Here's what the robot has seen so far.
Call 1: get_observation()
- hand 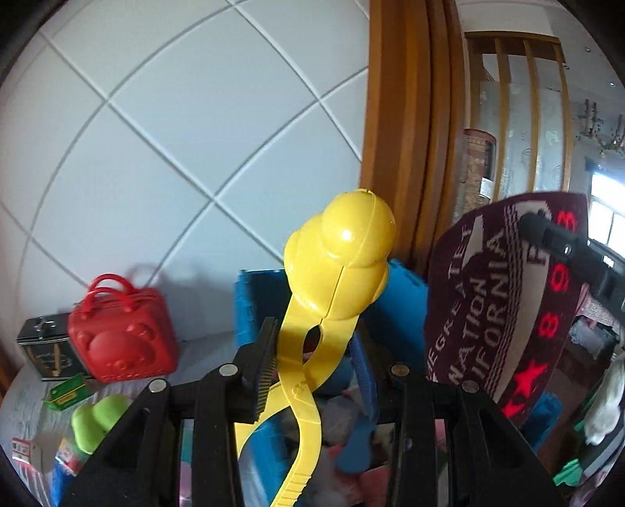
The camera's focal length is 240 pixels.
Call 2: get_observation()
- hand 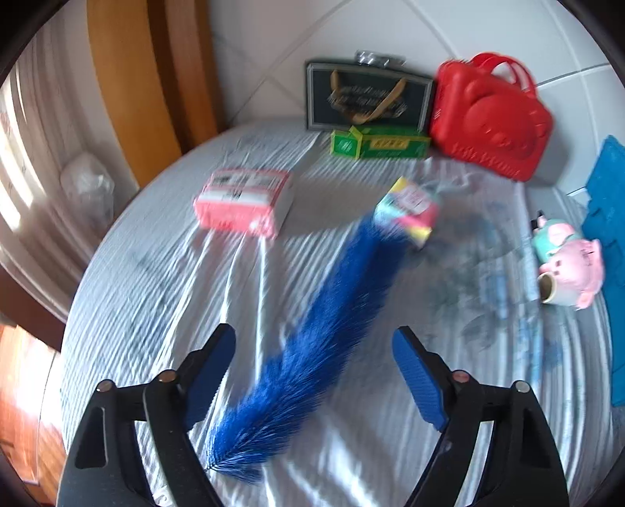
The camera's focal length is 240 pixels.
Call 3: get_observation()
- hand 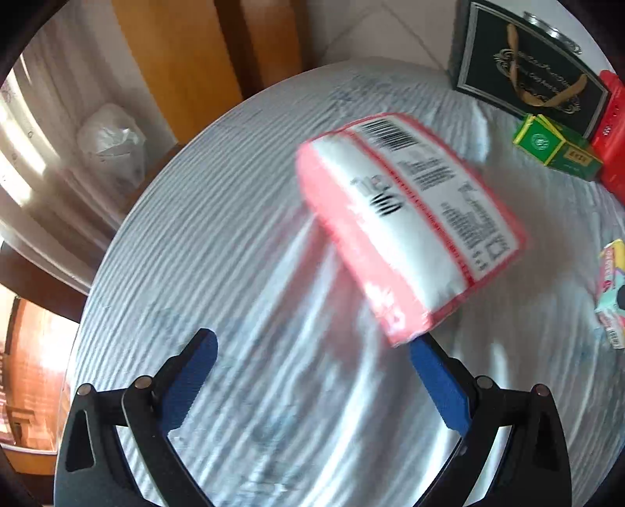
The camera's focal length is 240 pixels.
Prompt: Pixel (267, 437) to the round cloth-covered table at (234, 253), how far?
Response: 11.3cm.

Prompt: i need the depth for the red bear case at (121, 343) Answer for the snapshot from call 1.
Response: 40.2cm.

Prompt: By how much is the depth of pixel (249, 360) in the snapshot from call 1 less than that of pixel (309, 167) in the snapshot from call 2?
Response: 32.0cm.

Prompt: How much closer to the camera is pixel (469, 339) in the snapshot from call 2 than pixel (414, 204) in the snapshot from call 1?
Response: 52.2cm.

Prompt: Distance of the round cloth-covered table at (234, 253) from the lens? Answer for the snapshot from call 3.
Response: 15.1cm.

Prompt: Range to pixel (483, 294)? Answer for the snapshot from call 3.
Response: 12.0cm.

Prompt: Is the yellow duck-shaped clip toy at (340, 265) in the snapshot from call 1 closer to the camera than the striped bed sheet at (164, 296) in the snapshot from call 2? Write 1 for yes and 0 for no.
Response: 1

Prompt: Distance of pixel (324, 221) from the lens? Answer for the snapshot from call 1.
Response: 9.4cm.

